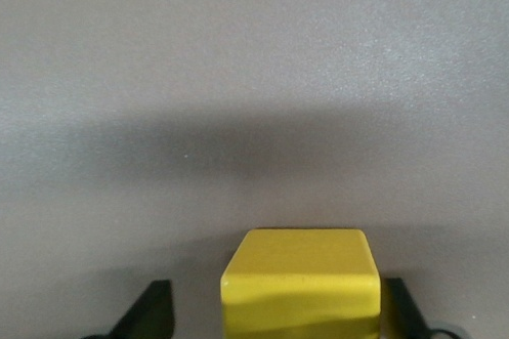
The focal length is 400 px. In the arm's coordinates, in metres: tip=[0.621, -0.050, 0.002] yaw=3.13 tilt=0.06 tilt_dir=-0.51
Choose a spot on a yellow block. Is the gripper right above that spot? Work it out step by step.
Yellow block: pixel (300, 288)
Spot straight below the gripper: (278, 293)
Offset right in the picture ≈ 0.011 m
Offset up in the picture ≈ 0.016 m
Picture right, in the arm's axes = (cos(yaw), sin(yaw)) = (cos(3.13), sin(3.13)) = (-1.000, 0.012)
Picture up, in the arm's axes = (-sin(yaw), cos(yaw)) = (-0.012, -1.000)
Move = offset right × picture right + offset up × picture up = 0.011 × (-1.000, 0.012) + 0.016 × (-0.012, -1.000) = (-0.011, -0.016) m
New position = tip + move = (0.621, -0.050) + (-0.011, -0.016) = (0.610, -0.066) m
Distance to move = √((-0.011)² + (-0.016)²) = 0.019 m
Lined up (within 0.02 m)? 0.019 < 0.02, so yes
